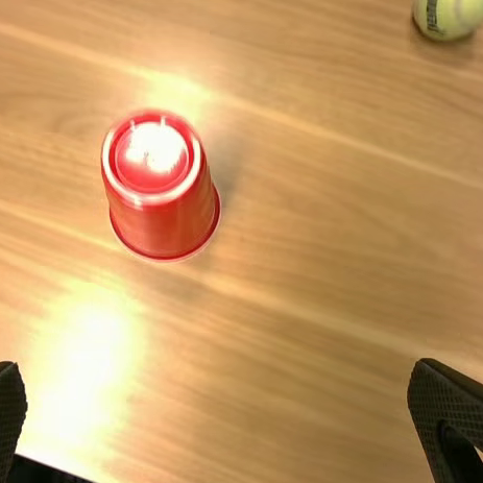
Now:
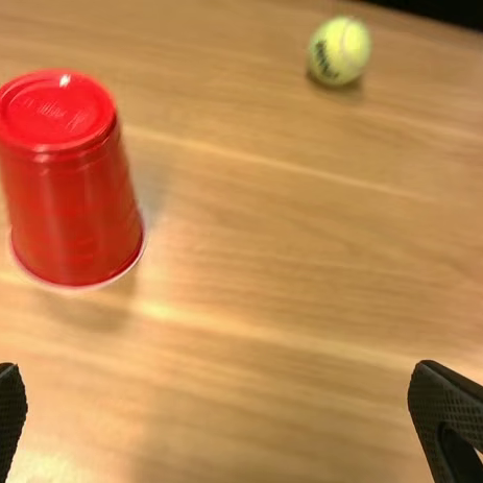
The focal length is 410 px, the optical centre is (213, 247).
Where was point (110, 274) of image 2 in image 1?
[188, 250]
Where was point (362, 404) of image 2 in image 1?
[374, 379]
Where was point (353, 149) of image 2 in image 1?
[436, 126]
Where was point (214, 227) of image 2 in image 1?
[280, 210]
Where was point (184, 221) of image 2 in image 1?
[253, 202]
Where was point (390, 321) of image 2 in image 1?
[419, 315]
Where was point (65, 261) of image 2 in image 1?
[153, 247]
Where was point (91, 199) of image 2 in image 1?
[177, 220]
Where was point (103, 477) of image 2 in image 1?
[176, 403]
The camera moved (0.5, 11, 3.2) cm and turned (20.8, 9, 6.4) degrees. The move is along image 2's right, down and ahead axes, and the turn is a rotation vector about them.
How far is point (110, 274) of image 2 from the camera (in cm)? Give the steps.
Same point in image 1: (188, 250)
Lens distortion: small
Corrected for the turn = (188, 250) rotated by (-20.8, -9, -6.4) degrees = (127, 415)
Disparity in y = 415 - 274 = 141 px
Pixels from centre = 415 - 247 = 168 px
Depth = (focal length · move down - pixels from centre · move ahead) / disparity = (410 · 11 - 168 · 3.2) / 141 = (4510 - 537.6) / 141 = 3972.4 / 141 = 28.2 cm
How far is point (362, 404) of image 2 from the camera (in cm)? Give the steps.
Same point in image 1: (374, 379)
Lens distortion: small
Corrected for the turn = (374, 379) rotated by (-20.8, -9, -6.4) degrees = (351, 540)
Disparity in y = 540 - 404 = 136 px
Pixels from centre = 540 - 247 = 293 px
Depth = (focal length · move down - pixels from centre · move ahead) / disparity = (410 · 11 - 293 · 3.2) / 136 = (4510 - 937.6) / 136 = 3572.4 / 136 = 26.3 cm
